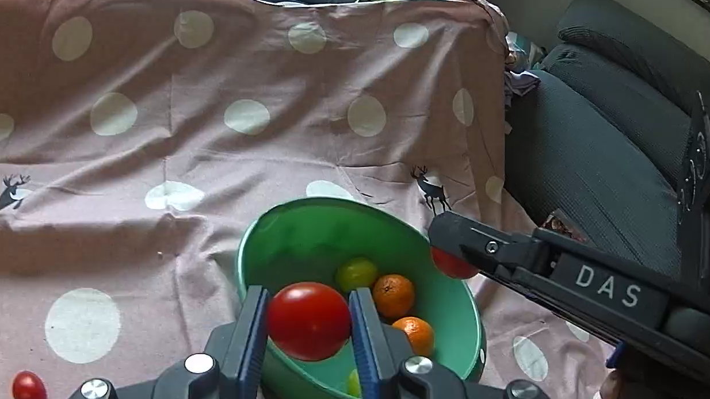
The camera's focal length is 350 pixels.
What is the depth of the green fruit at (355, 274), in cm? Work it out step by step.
Real size ≈ 4.3 cm
Edge pixels: (334, 280), (377, 268)
Size in pixels = sqrt((377 - 334)^2 + (280 - 268)^2) = 45 px
Distance = focal length * real size / size in pixels = 350 * 4.3 / 45 = 33.4 cm
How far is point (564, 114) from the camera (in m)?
0.646
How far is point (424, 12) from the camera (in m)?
0.581
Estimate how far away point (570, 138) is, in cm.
61.3
